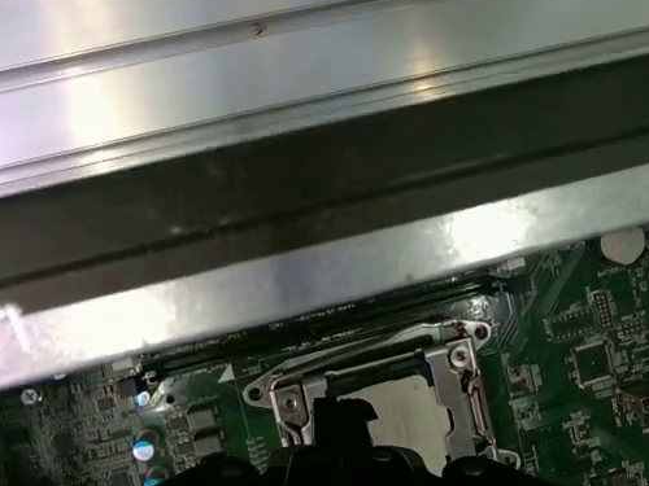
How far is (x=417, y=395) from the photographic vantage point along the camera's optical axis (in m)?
0.203

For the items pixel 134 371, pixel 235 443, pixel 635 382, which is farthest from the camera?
pixel 635 382

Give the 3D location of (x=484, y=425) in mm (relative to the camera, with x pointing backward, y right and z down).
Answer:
(-210, 64, 73)

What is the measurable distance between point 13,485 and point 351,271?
0.204 meters

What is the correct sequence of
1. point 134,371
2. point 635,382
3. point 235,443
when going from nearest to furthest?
point 134,371 → point 235,443 → point 635,382

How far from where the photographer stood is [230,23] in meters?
0.220

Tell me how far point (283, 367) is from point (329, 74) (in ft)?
0.414

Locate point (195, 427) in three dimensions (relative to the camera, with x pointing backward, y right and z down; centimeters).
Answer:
(-19.9, -5.0, 7.1)

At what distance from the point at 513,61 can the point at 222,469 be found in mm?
212

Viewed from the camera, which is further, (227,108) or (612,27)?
(612,27)

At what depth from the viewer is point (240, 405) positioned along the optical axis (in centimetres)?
20.2

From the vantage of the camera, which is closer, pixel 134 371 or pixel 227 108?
pixel 134 371

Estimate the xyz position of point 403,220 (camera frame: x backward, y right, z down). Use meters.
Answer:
(-0.054, 0.008, -0.002)

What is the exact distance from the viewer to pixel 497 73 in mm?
235

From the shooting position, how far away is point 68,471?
195 mm

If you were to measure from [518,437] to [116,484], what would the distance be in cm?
16.2

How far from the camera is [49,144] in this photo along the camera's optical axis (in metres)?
0.211

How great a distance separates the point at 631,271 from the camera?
0.727ft

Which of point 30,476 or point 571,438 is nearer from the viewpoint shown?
point 30,476

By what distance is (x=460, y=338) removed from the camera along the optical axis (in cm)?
20.9

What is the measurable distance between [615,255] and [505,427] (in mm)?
84

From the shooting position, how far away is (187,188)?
0.050 metres
